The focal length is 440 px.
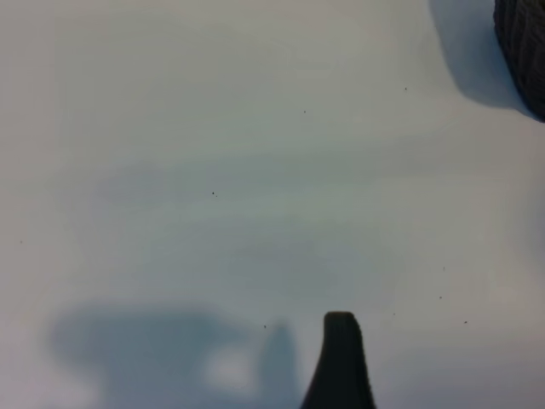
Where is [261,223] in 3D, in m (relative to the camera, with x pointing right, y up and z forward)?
(-0.011, -0.021, 0.301)

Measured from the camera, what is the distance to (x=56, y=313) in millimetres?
274

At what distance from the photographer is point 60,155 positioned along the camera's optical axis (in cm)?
33.0

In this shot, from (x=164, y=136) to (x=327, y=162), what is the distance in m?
0.12

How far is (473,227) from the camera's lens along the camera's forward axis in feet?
0.98

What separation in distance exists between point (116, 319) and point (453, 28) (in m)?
0.35

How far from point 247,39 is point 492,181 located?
23.0 cm

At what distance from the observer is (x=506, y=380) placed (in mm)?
252

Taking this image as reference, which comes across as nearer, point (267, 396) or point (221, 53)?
point (267, 396)

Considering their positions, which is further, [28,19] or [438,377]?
[28,19]

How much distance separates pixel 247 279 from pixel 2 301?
153mm

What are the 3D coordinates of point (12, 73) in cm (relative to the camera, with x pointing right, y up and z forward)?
(-22.1, 9.9, 36.9)

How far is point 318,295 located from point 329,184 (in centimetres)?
8.1

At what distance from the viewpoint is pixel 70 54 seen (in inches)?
14.94

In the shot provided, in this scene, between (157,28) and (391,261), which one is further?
(157,28)

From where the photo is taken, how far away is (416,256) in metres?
0.29

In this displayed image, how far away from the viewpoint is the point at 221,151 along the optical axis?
0.33 meters

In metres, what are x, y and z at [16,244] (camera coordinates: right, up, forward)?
(-0.174, -0.034, 0.296)

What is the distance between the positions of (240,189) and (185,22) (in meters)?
0.18

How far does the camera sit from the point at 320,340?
264 millimetres

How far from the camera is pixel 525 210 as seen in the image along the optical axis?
0.997 feet
